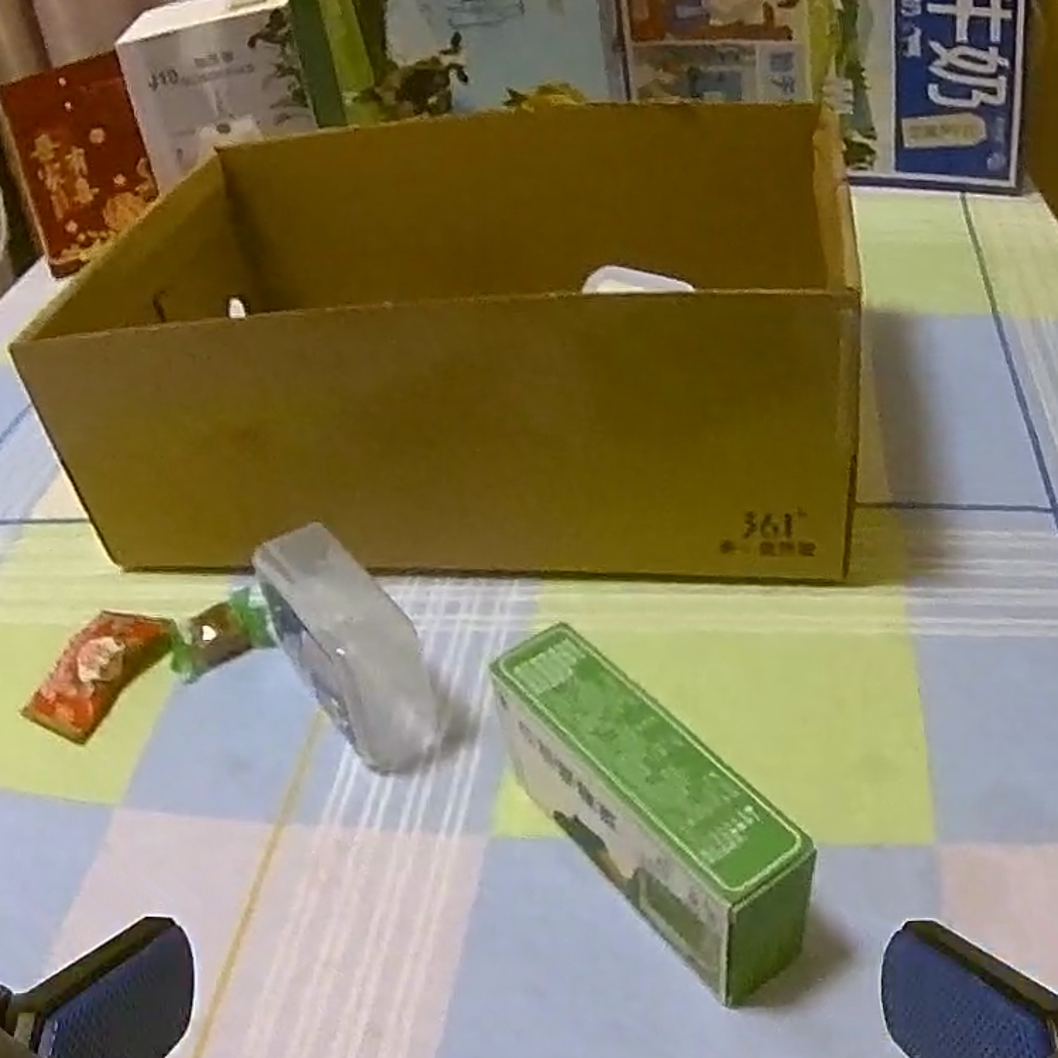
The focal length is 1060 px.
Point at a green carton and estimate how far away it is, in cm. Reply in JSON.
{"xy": [656, 808], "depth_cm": 28.4}
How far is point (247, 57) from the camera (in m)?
0.620
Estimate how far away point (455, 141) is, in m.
0.505
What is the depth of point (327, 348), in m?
0.367
